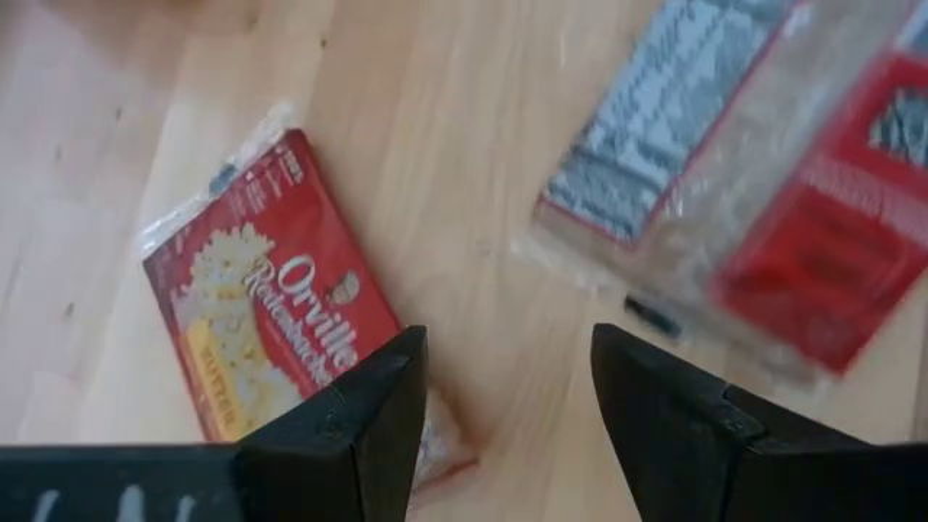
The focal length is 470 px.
Question: How far ahead of the fingertips is the grey-print packet seen at 754,189, measured along the gripper's pointing direction?
A. 10 mm
B. 21 mm
C. 45 mm
Answer: C.

Question: Tell me the along-axis distance from the gripper's tips to the label-up packet seen at 276,326.
A. 72 mm
B. 113 mm
Answer: A.

Question: to point at the grey-print packet seen at 754,189 how must the gripper move in left right and up down
A. left 77 mm / down 29 mm
B. left 77 mm / up 29 mm
C. right 77 mm / up 29 mm
D. right 77 mm / down 29 mm
Answer: C.

Question: Is the label-up packet seen at 276,326 on the left or right of the gripper as seen in the photo?
A. left
B. right
Answer: A.

